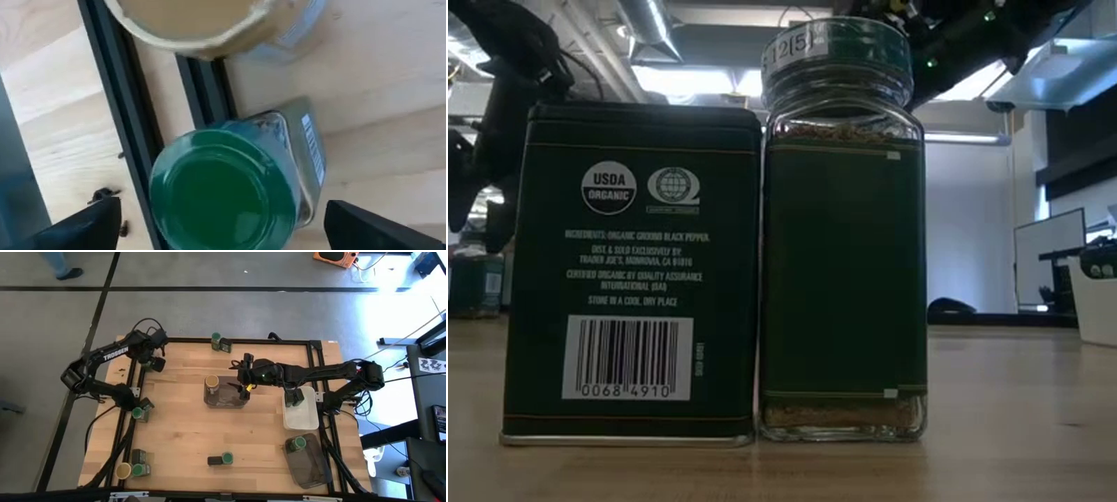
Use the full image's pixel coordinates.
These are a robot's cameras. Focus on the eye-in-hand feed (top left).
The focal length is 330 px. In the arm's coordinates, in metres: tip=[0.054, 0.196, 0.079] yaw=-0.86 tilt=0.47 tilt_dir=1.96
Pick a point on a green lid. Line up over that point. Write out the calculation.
Green lid: at (225, 198)
Where the gripper would land: (216, 216)
Offset right in the image ~ 0.006 m
Offset up in the image ~ 0.009 m
Image right, in the arm's axes = (cos(yaw), sin(yaw)) = (cos(-0.86), sin(-0.86)) = (0.652, -0.758)
Image up, in the arm's axes = (-sin(yaw), cos(yaw)) = (0.758, 0.652)
Move = offset right * image right + offset up * image up = 0.006 * (0.652, -0.758) + 0.009 * (0.758, 0.652) = (0.011, 0.001) m
Target = tip + move = (0.054, 0.196) + (0.011, 0.001) = (0.065, 0.197) m
Distance to move = sqrt(0.011**2 + 0.001**2) = 0.011 m
Lined up before moving (within 0.02 m)? 0.011 < 0.02, so yes
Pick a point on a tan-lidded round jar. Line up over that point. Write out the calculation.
Tan-lidded round jar: at (204, 12)
Where the gripper would land: (216, 216)
Offset right in the image ~ 0.002 m
Offset up in the image ~ 0.060 m
Image right, in the arm's axes = (cos(yaw), sin(yaw)) = (cos(-0.86), sin(-0.86)) = (0.652, -0.758)
Image up, in the arm's axes = (-sin(yaw), cos(yaw)) = (0.758, 0.652)
Move = offset right * image right + offset up * image up = 0.002 * (0.652, -0.758) + 0.060 * (0.758, 0.652) = (0.047, 0.038) m
Target = tip + move = (0.054, 0.196) + (0.047, 0.038) = (0.101, 0.234) m
Distance to move = sqrt(0.047**2 + 0.038**2) = 0.060 m
Lined up before moving (within 0.02 m)? 0.060 >= 0.02, so no
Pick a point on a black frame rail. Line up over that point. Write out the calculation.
Black frame rail: at (130, 126)
Where the gripper would land: (216, 216)
Offset right in the image ~ -0.094 m
Offset up in the image ~ 0.019 m
Image right, in the arm's axes = (cos(yaw), sin(yaw)) = (cos(-0.86), sin(-0.86)) = (0.652, -0.758)
Image up, in the arm's axes = (-sin(yaw), cos(yaw)) = (0.758, 0.652)
Move = offset right * image right + offset up * image up = -0.094 * (0.652, -0.758) + 0.019 * (0.758, 0.652) = (-0.047, 0.084) m
Target = tip + move = (0.054, 0.196) + (-0.047, 0.084) = (0.007, 0.280) m
Distance to move = sqrt((-0.047)**2 + 0.084**2) = 0.096 m
Lined up before moving (within 0.02 m)? 0.096 >= 0.02, so no
